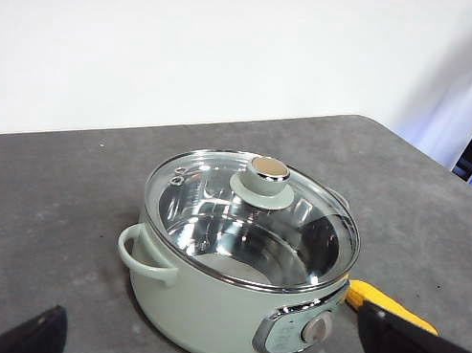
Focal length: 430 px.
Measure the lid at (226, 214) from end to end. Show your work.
Physical span ≈ 23.5 cm
Edge pixels: (146, 193), (358, 249)
Apparent span = √((358 - 146)² + (249 - 193)²) = 219 px
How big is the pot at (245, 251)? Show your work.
Physical span ≈ 21.7 cm
Edge pixels: (142, 209), (337, 308)
Apparent span = √((337 - 142)² + (308 - 209)²) = 219 px
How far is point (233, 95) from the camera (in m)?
0.93
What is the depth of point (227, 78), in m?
0.90
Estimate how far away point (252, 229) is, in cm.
56.7
